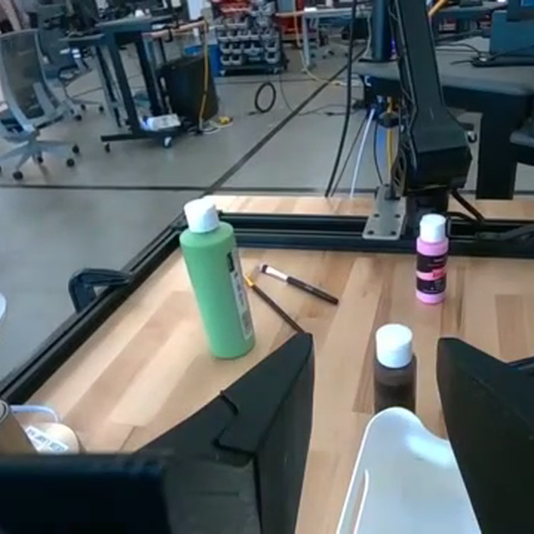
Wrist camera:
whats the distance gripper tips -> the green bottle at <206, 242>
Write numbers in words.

Thirty-four centimetres.

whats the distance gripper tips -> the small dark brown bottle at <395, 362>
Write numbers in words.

Twenty-five centimetres.

